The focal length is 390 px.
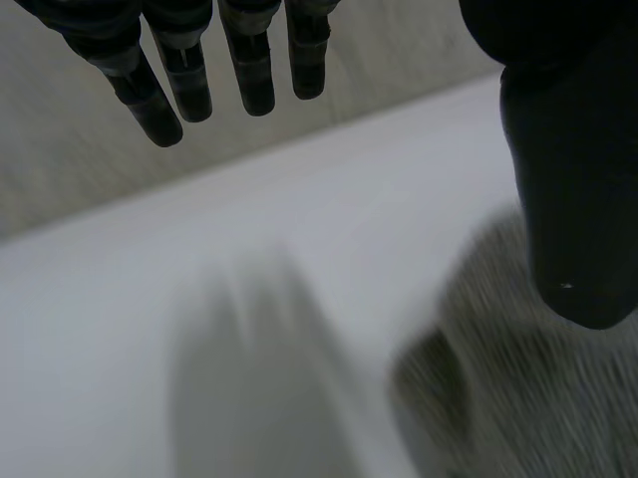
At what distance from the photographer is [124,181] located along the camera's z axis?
54.1 cm

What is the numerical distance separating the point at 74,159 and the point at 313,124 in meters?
0.333

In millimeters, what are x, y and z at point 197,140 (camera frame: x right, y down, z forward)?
(-173, -144, 555)

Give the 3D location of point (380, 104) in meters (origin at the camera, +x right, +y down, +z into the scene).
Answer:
(0.096, -0.220, 0.621)

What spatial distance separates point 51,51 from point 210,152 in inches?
8.44

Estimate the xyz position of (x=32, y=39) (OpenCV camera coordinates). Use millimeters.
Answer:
(-327, -231, 442)

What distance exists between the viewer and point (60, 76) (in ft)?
1.528

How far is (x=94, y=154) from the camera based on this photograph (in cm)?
51.5

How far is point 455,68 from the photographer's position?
2.123 feet

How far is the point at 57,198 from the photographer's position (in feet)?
1.706

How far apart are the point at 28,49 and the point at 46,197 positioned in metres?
0.179

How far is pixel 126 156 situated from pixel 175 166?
0.065m

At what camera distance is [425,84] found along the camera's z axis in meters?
0.637

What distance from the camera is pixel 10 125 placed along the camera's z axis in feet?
1.538

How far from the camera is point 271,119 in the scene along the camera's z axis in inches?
22.74

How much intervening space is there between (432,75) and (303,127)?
0.234 m

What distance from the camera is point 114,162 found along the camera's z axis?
0.528m
